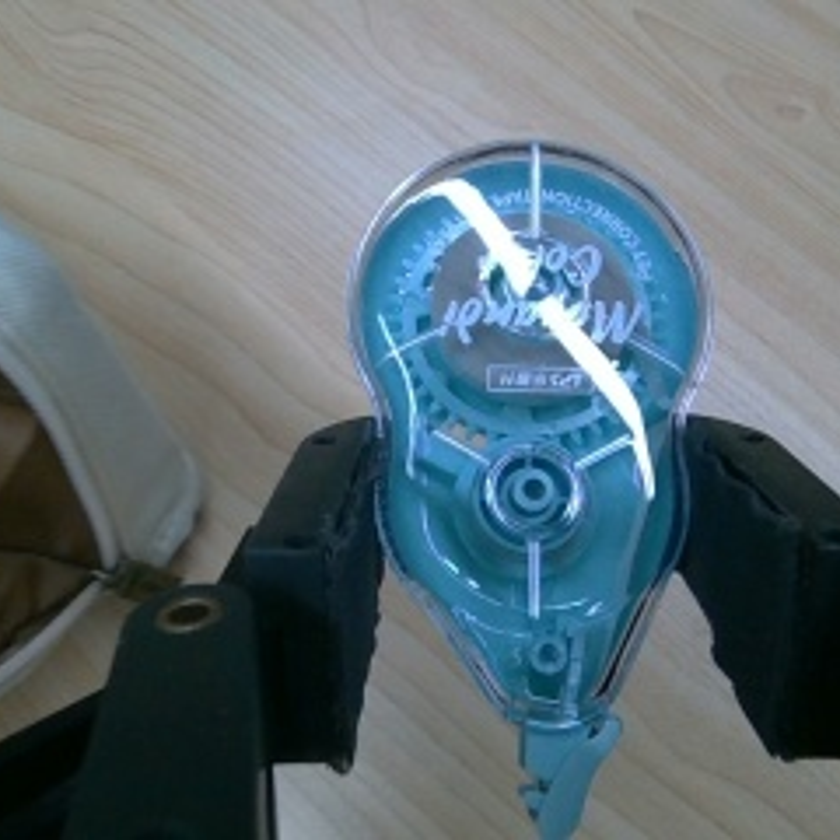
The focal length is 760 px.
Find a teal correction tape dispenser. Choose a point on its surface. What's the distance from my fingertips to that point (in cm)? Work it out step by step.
Where the fingertips would meet: at (524, 464), depth ~ 11.2 cm
Teal correction tape dispenser: at (533, 306), depth ~ 8.6 cm
Ahead = object depth - fingertip depth = 8.6 - 11.2 = -2.6 cm
Right of the fingertips ~ -0.1 cm
Down from the fingertips ~ -1.9 cm
Straight-line distance = sqrt(ahead**2 + right**2 + down**2) = sqrt((-2.6)**2 + (-0.1)**2 + (-1.9)**2) = 3.2 cm
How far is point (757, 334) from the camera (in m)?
0.220
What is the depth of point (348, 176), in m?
0.236
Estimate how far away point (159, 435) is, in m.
0.169
